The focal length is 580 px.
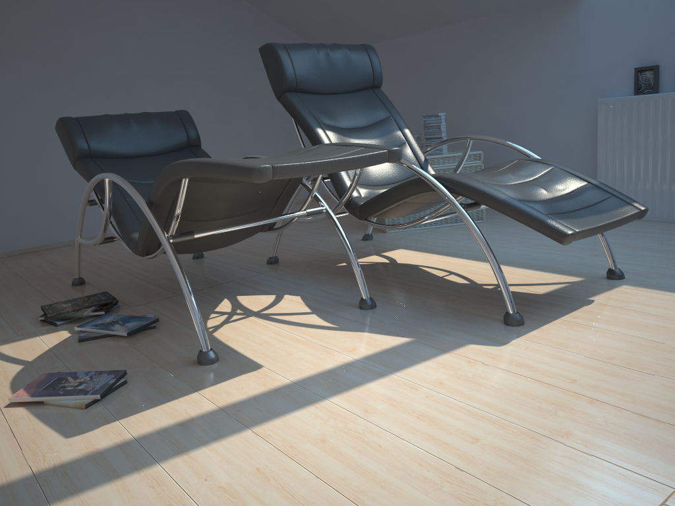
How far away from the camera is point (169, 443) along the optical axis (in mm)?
1558

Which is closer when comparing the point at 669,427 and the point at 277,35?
the point at 669,427

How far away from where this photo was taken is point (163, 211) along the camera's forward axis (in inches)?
92.7

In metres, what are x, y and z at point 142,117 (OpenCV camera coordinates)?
(-1.11, -0.77, 3.33)

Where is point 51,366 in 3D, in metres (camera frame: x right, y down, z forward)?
(-1.07, 0.42, 2.18)

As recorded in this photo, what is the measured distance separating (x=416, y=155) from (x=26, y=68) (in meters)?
3.18

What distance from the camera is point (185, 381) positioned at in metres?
1.95

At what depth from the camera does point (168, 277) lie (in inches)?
135

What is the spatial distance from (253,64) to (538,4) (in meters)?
2.69

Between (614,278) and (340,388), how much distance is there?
1.52 metres

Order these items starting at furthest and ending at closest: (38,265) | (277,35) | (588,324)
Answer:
1. (277,35)
2. (38,265)
3. (588,324)

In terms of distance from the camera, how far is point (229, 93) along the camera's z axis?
555cm

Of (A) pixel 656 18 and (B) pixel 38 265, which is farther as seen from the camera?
(B) pixel 38 265

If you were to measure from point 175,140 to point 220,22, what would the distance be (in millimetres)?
2528

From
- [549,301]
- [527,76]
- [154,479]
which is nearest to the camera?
[154,479]

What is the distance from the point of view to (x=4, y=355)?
2349 millimetres

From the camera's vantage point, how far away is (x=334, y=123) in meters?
3.20

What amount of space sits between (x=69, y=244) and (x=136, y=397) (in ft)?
11.2

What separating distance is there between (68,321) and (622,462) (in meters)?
2.34

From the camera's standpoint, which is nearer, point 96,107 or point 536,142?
point 536,142

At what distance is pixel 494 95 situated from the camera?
467 centimetres

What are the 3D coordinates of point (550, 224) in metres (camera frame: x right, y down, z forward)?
(0.76, -0.10, 2.09)

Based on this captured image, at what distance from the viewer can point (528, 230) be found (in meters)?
3.84
